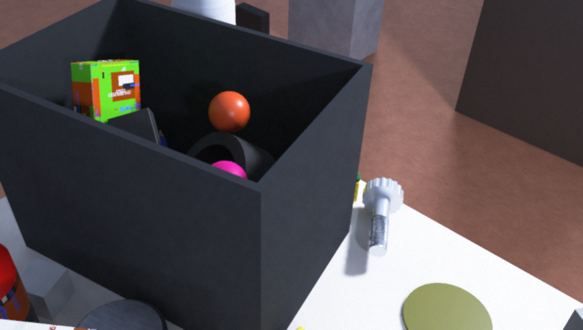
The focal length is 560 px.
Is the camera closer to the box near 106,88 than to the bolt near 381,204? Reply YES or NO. YES.
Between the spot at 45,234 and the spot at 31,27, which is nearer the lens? The spot at 45,234.
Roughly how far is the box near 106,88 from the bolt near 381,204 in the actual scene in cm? 32.0 cm.
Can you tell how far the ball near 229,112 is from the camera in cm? 51.4 cm.
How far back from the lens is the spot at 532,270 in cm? 159.1 cm.
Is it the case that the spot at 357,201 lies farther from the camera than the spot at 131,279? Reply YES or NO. YES.
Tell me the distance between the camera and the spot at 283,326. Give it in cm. 52.7 cm.
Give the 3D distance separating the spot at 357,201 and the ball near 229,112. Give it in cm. 24.0 cm.
